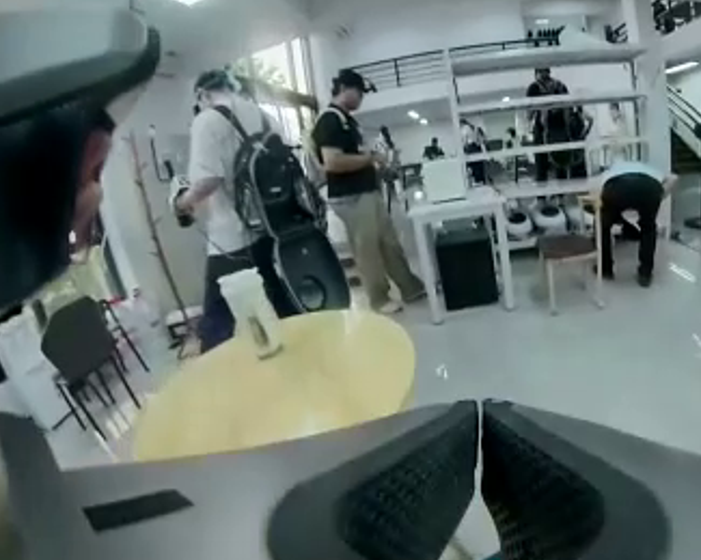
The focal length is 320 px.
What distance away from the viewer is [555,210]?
8.238ft

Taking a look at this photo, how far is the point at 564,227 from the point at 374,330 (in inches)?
100.88

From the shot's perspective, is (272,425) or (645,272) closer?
(272,425)

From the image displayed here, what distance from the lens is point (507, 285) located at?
6.304 feet

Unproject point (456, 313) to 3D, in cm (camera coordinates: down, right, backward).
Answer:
(24.7, 71.6, -219.0)

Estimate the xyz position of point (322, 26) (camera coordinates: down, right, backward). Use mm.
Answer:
(-2626, -500, -3003)

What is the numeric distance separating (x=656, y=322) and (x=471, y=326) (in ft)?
3.798

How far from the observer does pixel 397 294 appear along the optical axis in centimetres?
268.7

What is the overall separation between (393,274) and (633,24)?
3.536 meters

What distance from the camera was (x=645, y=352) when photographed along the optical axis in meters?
1.158

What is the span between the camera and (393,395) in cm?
55.3

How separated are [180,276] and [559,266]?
3498 millimetres

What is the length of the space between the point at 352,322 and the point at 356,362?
0.178 metres

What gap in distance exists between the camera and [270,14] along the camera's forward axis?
294.8cm

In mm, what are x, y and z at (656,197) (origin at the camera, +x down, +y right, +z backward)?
(-494, 1859, -1354)

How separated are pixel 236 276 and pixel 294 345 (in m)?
0.208

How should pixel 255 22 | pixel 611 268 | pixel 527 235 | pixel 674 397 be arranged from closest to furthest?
1. pixel 674 397
2. pixel 611 268
3. pixel 527 235
4. pixel 255 22

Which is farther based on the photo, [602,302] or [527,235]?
[527,235]

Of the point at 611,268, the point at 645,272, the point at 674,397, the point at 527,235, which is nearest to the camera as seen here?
the point at 674,397

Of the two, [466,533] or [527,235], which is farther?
[527,235]

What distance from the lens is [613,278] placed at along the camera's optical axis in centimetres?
182.8

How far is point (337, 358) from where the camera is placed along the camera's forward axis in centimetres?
71.6

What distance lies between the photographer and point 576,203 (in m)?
2.498
